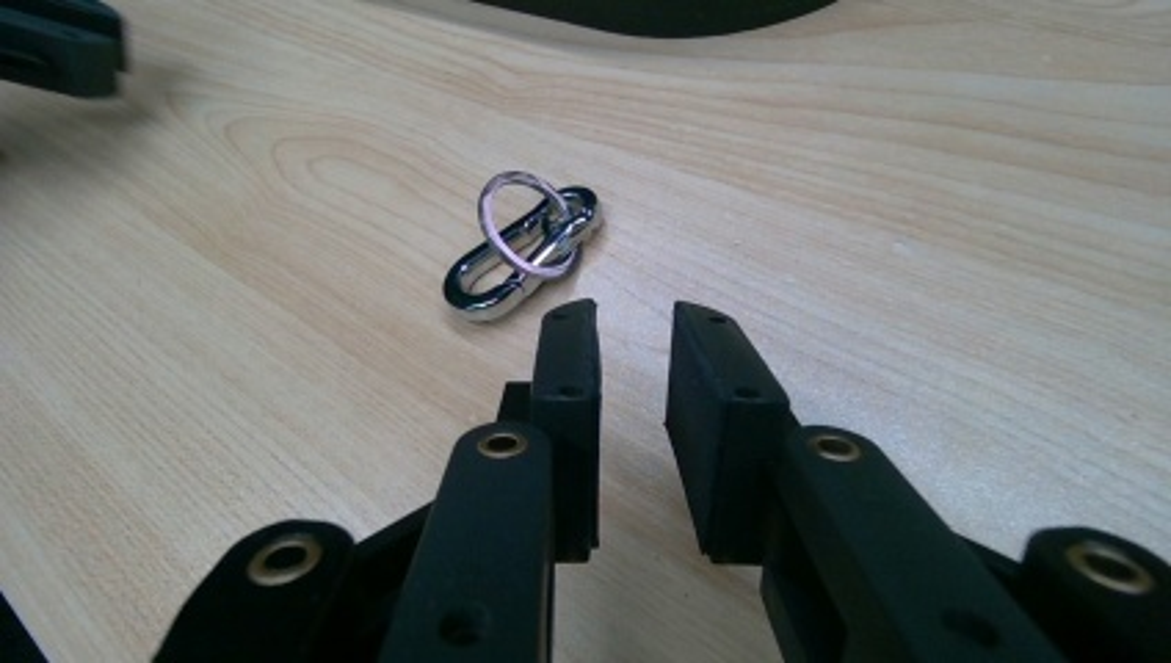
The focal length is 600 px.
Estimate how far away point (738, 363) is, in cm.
8.2
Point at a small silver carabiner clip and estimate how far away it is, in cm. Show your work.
Position in the image: (562, 222)
Opposite edges: (494, 318), (551, 186)
Size in pixels = sqrt((551 - 494)**2 + (318 - 186)**2) = 144 px
Real size ~ 3.9 cm
Depth = focal length * real size / size in pixels = 600 * 3.9 / 144 = 16.2 cm
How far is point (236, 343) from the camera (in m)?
0.167
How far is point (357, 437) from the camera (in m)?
0.144
